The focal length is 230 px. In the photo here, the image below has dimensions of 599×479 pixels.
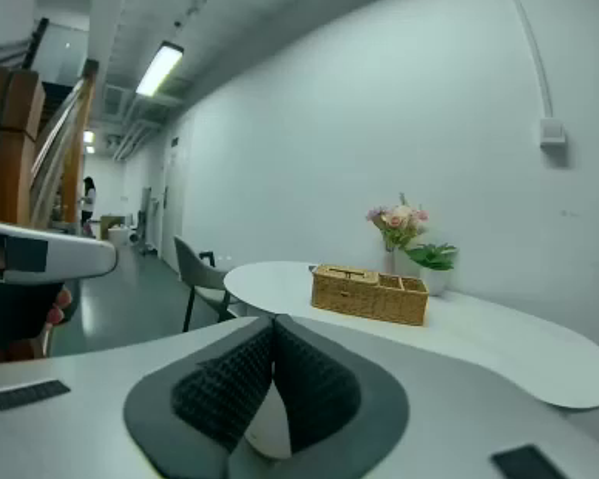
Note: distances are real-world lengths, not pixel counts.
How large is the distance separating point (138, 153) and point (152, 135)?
57.6 cm

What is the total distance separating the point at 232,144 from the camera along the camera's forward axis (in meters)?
1.873

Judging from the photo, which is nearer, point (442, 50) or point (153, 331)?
point (442, 50)

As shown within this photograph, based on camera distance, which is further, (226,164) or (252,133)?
(226,164)

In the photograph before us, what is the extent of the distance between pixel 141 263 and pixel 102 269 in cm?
360.0

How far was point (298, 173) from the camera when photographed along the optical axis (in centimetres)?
136.1

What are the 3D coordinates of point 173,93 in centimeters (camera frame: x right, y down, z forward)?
(-184.1, -211.4, 272.4)

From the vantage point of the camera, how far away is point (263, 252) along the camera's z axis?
1.640 metres

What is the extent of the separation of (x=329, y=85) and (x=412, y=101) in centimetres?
50.5

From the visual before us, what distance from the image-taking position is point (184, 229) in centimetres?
272.8

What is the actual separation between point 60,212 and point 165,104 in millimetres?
2166

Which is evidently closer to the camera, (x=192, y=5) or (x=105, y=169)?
(x=192, y=5)

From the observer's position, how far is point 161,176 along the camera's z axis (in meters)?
3.430

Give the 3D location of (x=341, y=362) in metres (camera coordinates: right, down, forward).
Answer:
(0.014, 0.040, 0.074)

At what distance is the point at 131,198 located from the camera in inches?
161.42

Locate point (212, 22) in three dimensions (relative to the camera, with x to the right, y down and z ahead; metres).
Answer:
(-0.757, -1.939, 1.475)

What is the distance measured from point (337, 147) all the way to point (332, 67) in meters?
0.490

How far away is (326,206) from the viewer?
4.082ft

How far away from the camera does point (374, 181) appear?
3.425 ft

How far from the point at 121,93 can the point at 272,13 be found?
270.7 cm

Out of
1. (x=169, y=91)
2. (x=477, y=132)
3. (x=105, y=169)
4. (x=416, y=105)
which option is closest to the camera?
(x=477, y=132)

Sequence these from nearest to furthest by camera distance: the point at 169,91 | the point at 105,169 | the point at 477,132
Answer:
the point at 477,132 < the point at 169,91 < the point at 105,169

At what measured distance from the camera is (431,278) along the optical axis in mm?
796
